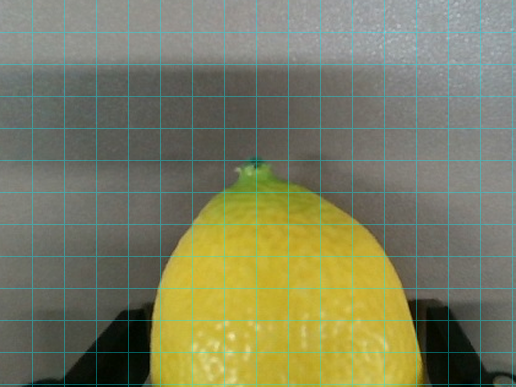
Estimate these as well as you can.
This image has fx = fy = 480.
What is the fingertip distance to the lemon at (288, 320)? 3.1 inches
